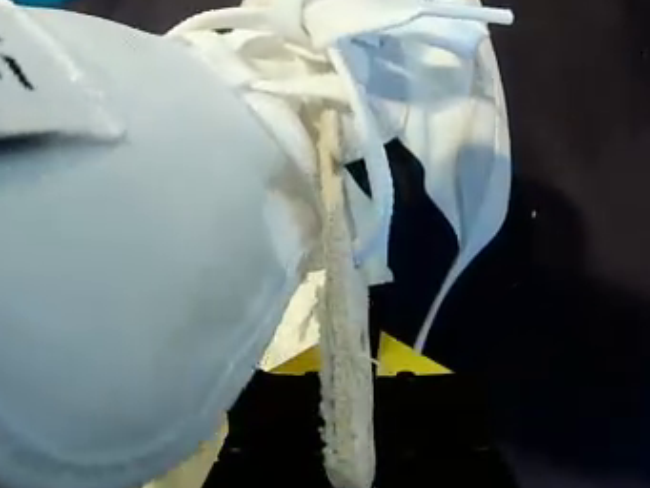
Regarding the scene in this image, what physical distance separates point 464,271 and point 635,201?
102 mm

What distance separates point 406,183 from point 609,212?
0.361ft

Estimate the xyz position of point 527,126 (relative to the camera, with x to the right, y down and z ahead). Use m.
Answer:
(0.105, -0.059, 0.182)

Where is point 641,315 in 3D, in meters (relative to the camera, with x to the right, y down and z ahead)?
(0.166, 0.046, 0.163)

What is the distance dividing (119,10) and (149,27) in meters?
0.057

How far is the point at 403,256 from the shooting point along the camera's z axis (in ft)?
0.663

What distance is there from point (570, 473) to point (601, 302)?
0.106 metres

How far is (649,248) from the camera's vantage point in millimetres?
162

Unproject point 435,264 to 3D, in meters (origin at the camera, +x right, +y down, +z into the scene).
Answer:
(0.056, 0.011, 0.198)

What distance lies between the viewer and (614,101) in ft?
0.542

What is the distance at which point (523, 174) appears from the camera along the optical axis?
0.184 metres

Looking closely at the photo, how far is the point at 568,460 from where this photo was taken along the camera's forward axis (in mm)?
175

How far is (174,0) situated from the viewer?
0.256 metres

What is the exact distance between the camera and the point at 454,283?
0.643ft

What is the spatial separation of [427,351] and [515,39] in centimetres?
17.8

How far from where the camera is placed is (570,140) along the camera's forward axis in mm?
175

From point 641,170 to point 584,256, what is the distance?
58 mm

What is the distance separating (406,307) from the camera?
0.203 meters
